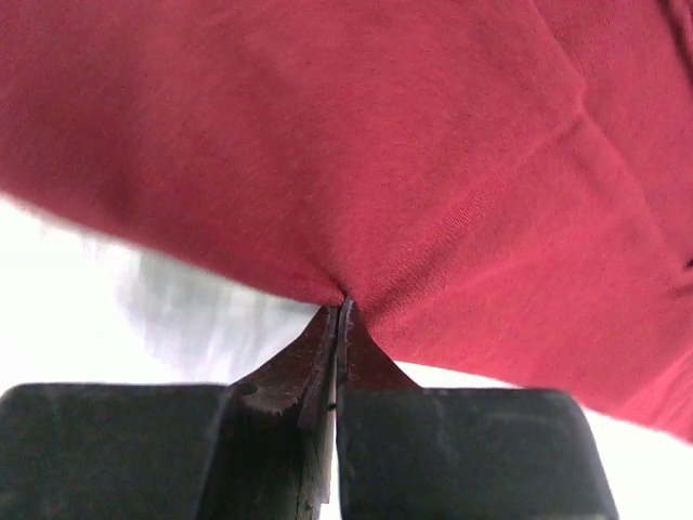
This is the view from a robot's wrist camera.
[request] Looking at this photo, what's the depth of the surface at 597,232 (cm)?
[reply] 17.8 centimeters
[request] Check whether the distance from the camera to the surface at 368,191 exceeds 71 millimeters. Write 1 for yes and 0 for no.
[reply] 1
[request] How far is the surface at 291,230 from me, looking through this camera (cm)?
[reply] 13.1 centimeters
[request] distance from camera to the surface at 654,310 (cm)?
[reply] 21.1 centimeters
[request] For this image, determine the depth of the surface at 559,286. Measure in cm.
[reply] 18.8 centimeters
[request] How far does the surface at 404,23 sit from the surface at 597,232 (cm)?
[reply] 11.9 centimeters
